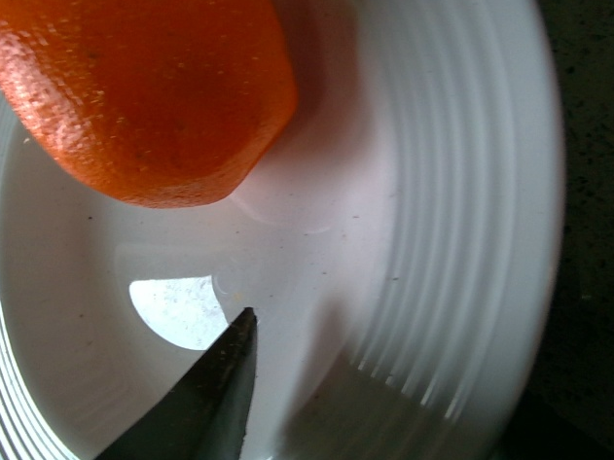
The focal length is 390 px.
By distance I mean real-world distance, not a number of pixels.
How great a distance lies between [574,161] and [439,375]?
5.3 cm

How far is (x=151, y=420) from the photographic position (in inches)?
2.46

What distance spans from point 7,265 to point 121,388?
0.07m

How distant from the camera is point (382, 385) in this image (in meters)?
0.08

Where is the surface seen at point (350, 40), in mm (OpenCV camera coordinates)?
(10, -46, 93)

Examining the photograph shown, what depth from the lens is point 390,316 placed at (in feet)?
0.28

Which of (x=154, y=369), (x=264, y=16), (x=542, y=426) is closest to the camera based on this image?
(x=542, y=426)

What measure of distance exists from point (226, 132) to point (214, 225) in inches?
1.87

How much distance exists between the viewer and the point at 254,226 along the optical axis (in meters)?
0.12

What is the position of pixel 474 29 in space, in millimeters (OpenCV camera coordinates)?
(29, -35, 67)

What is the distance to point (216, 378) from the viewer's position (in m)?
0.07

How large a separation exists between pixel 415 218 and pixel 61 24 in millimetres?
79

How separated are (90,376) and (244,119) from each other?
0.11m

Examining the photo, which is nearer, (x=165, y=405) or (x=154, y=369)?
(x=165, y=405)

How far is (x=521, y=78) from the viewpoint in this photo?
63 mm

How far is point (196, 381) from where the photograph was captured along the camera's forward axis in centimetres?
7.2

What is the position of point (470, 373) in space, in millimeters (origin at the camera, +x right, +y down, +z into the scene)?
(29, 26, 69)

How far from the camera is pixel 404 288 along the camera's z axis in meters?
0.09

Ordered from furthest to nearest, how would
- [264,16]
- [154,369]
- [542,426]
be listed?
1. [154,369]
2. [264,16]
3. [542,426]

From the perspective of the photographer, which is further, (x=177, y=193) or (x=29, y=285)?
(x=29, y=285)

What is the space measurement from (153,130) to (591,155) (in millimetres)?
91

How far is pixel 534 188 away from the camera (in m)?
0.06

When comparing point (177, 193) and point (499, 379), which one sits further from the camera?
point (177, 193)
